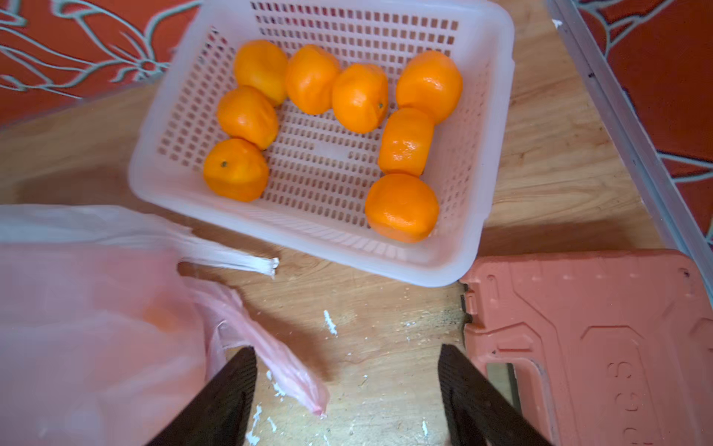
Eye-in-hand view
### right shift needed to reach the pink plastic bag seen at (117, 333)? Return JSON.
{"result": false}

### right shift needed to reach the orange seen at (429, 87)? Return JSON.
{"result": true}

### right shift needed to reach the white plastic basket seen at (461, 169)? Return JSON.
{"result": true}

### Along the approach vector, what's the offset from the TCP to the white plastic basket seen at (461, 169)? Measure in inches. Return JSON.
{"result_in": 6.7}

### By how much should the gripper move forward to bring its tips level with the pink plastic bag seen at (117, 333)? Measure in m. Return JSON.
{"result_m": 0.082}

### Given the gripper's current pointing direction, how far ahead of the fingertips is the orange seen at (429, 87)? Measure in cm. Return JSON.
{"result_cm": 24.0}

